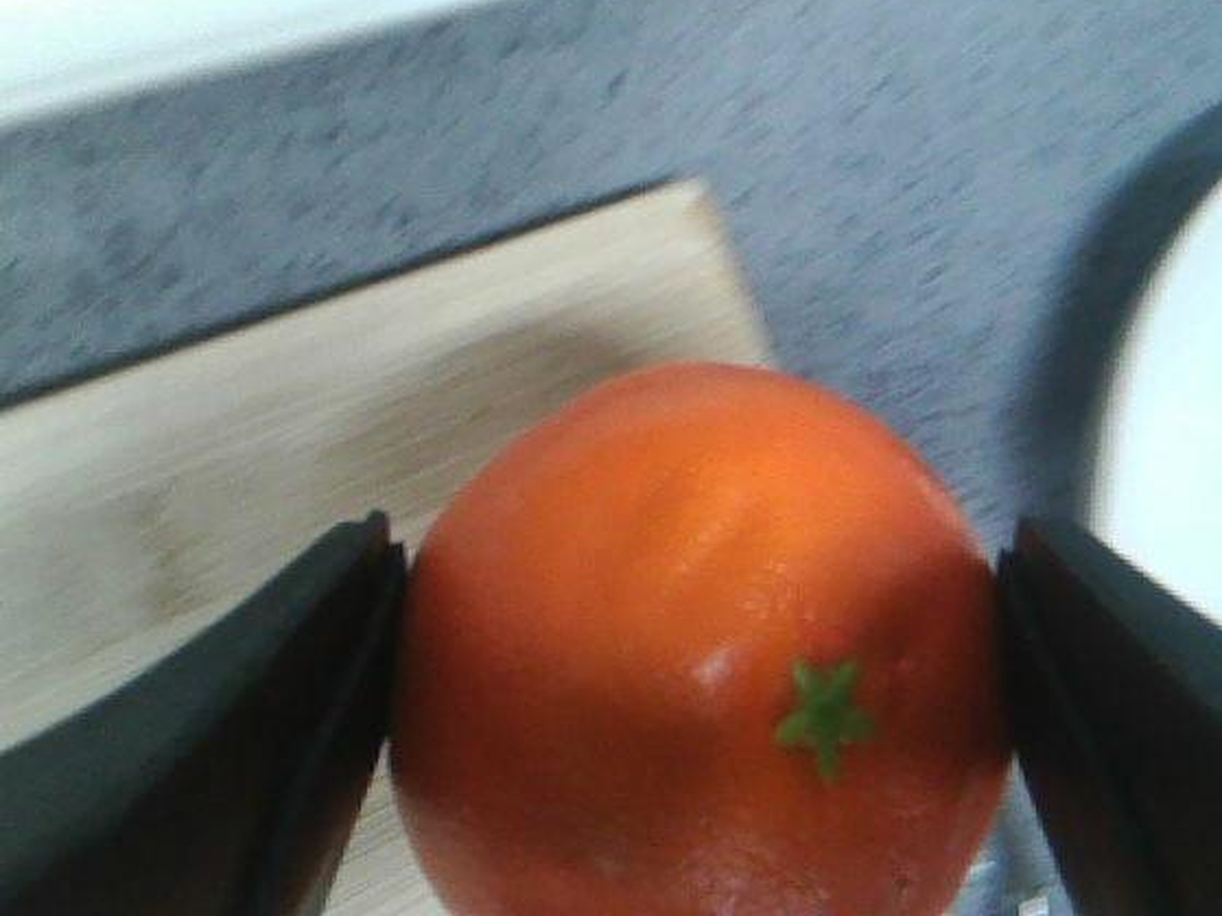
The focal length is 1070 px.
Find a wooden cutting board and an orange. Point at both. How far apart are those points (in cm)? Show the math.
Wooden cutting board: at (167, 479), depth ≈ 15.4 cm
Orange: at (696, 676), depth ≈ 9.1 cm
Gap in the image plane ≈ 7.6 cm
Depth gap = 15.4 − 9.1 = 6.3 cm
Straight-line distance = √(gap in the image plane² + depth gap²) = √(7.6² + 6.3²) = 9.9 cm
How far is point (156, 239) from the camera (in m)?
0.170
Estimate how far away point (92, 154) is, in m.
0.169
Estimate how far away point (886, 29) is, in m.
0.222
